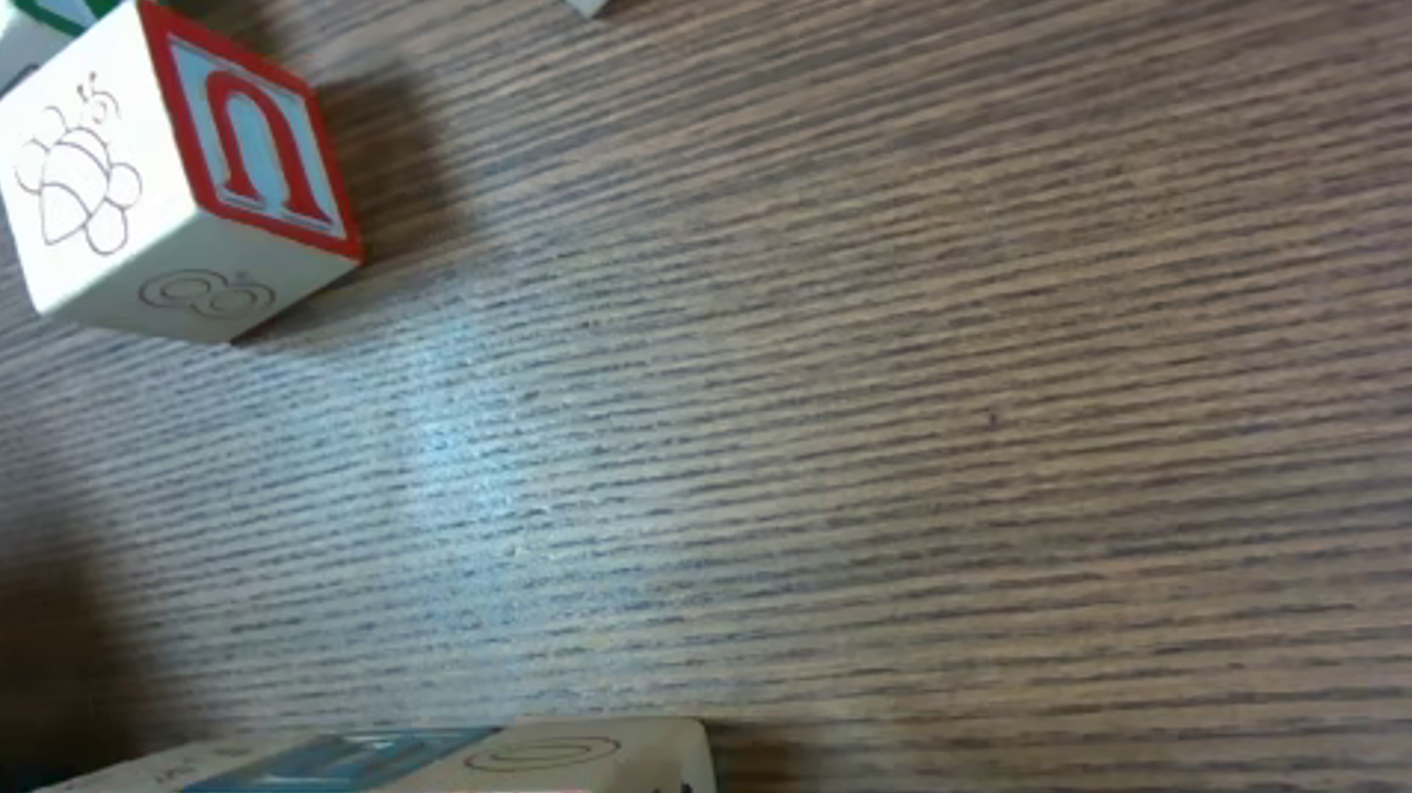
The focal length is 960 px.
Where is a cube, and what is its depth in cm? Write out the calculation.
Position in the image: (182, 220)
Endpoints: (13, 225), (323, 125)
Span in the image = √((323 − 13)² + (225 − 125)²) = 326 px
Physical span ≈ 4.1 cm
Depth = focal length × physical span / span in the image = 960 × 4.1 / 326 = 12.1 cm
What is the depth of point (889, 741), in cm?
11.3
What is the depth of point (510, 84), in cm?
13.0
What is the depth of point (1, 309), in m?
0.167
